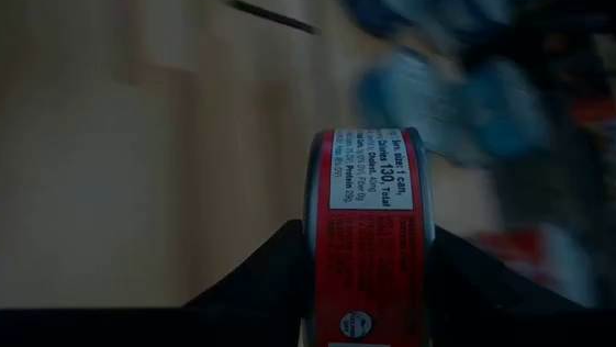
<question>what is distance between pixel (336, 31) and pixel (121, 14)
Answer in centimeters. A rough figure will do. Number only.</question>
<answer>20</answer>
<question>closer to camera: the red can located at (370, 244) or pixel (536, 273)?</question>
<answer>red can located at (370, 244)</answer>
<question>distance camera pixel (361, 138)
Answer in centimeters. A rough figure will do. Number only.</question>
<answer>10</answer>
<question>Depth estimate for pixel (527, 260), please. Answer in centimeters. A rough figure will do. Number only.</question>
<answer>26</answer>
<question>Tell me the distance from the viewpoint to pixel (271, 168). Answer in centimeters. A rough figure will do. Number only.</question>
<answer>39</answer>
